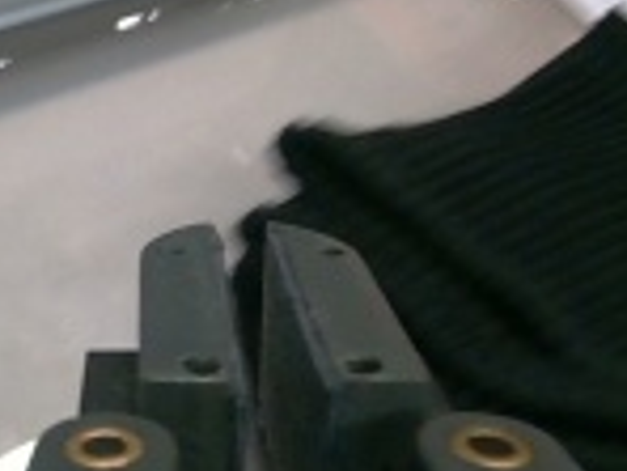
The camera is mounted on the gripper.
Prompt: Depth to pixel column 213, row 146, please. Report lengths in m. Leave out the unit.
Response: 0.188

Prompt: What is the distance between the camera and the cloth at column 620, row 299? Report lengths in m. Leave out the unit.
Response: 0.197

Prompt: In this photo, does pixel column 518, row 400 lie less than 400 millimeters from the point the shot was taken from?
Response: yes

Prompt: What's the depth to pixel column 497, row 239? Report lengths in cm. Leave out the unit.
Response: 19.5

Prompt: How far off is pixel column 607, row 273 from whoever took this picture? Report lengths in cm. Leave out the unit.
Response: 19.9

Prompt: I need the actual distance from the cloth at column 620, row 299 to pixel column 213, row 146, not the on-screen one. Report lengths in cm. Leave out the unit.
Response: 8.7

